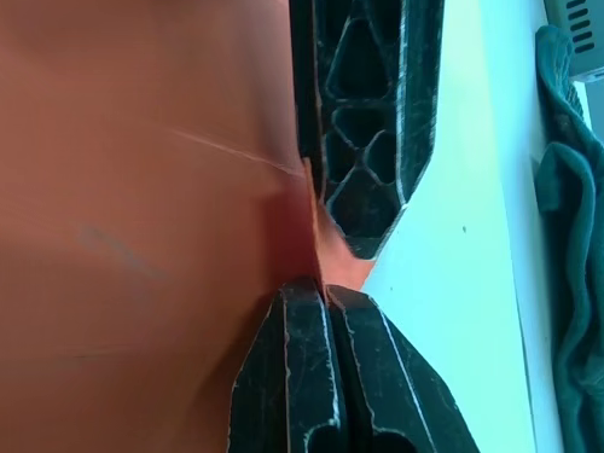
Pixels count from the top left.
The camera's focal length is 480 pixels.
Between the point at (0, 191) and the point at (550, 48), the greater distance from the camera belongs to the point at (550, 48).
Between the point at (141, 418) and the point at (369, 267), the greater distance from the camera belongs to the point at (369, 267).
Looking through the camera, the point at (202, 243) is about 8.9 cm away.
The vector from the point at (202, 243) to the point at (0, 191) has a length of 3.5 cm.
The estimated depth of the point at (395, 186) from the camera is 8.8 cm.
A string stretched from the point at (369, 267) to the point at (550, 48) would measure 38.3 cm.
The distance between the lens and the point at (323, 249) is 10.3 cm.
